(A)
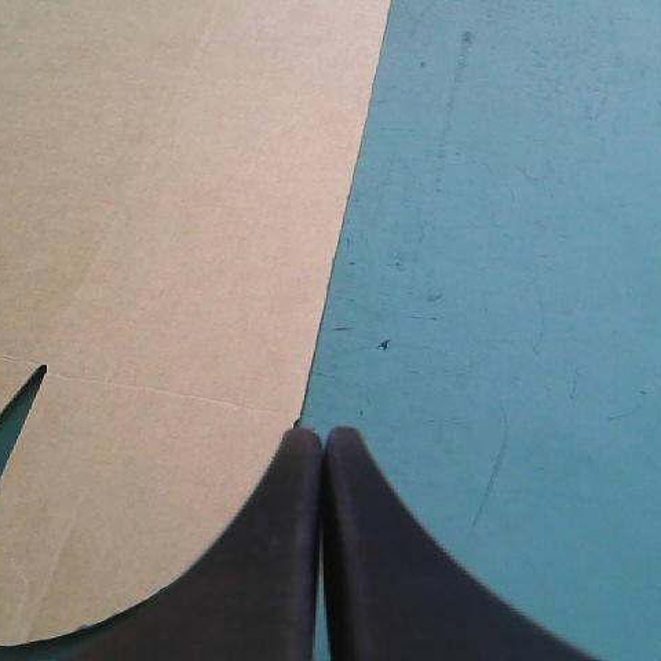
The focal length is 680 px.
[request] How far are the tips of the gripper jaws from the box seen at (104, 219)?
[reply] It measures 21.7 cm.
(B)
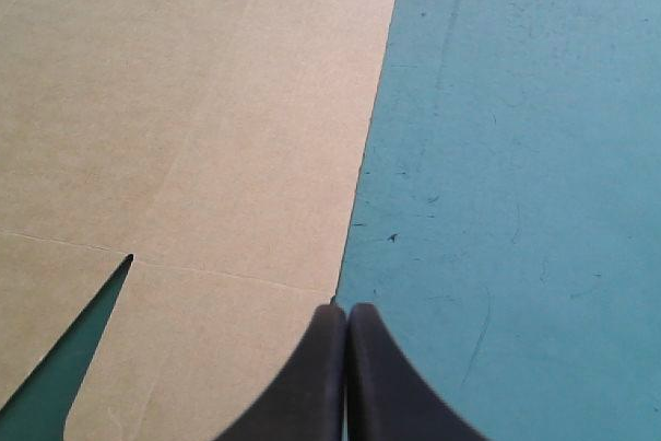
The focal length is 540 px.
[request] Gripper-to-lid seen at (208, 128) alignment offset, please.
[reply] Just 7.7 cm left and 0.2 cm up.
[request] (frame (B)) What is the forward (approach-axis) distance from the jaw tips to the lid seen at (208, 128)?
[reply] I'd say 20.3 cm.
